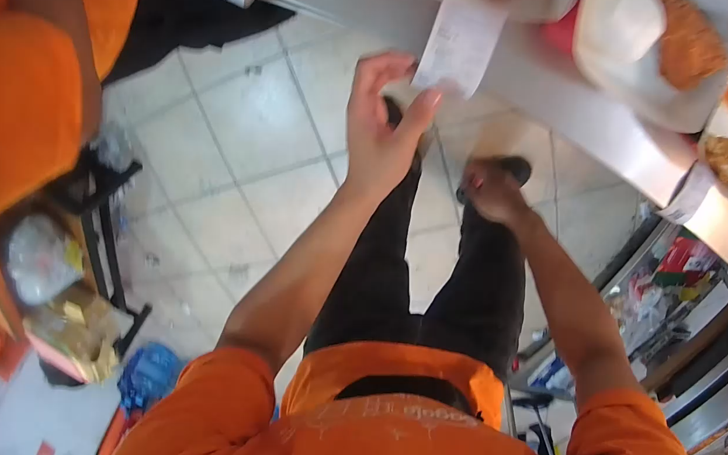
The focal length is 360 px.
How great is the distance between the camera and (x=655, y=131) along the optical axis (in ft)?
0.904

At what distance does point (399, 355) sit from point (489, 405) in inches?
6.73

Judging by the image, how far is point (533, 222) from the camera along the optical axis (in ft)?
1.542

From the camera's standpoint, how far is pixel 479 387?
49.7 cm

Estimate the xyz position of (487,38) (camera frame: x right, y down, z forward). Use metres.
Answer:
(0.103, -0.157, 0.258)

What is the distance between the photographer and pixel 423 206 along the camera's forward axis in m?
1.324

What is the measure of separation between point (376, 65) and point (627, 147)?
0.890ft

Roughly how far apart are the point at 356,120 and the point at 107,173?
1486mm

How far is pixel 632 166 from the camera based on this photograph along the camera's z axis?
306 mm

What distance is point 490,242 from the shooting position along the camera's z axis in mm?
688

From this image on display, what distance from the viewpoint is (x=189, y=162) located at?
1320 mm

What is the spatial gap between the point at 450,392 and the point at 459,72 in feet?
1.291

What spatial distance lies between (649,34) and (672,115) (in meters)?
0.128

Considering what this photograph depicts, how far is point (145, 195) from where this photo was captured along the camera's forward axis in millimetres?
1451

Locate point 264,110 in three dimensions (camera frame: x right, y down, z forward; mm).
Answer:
(-350, -398, 1168)

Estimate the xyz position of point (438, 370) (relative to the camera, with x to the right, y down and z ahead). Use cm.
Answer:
(10.9, 21.7, 50.3)

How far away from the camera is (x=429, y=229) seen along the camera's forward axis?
4.510ft
